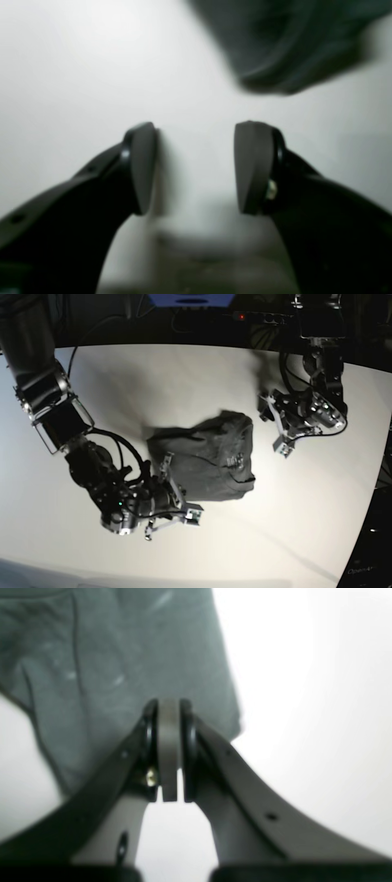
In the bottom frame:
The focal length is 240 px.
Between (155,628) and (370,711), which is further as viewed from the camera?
(370,711)

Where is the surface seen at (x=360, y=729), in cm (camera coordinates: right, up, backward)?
(18.4, 0.7, -29.1)

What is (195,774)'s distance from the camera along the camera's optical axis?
0.096 metres

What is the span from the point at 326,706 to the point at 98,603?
240 mm

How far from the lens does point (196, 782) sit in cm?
9.8

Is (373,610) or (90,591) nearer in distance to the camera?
(90,591)

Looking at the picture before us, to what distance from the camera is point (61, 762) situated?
7.67 inches

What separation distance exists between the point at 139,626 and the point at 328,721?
21.8 cm

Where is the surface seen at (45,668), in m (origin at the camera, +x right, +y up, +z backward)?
(-0.117, 0.052, -0.177)

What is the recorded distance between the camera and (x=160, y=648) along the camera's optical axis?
0.199 metres

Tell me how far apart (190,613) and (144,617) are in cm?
3.9

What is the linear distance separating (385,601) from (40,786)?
0.374 m

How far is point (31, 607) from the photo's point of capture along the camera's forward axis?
166 mm

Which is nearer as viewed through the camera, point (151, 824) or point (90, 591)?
point (90, 591)

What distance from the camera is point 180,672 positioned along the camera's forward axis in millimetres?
208

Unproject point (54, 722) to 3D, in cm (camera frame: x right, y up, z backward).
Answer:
(-11.5, 1.0, -18.6)

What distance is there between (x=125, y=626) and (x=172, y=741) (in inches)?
5.37

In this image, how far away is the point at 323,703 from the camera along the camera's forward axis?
0.875ft

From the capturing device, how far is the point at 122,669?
0.635 ft

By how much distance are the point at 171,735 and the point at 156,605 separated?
0.462ft

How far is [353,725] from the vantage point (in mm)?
286
